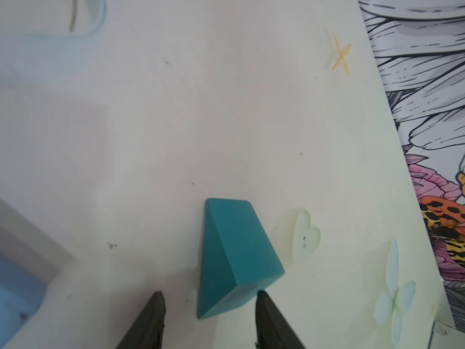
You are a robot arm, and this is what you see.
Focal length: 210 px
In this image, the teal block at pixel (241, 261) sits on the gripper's right.
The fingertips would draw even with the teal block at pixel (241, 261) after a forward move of 0.7 centimetres.
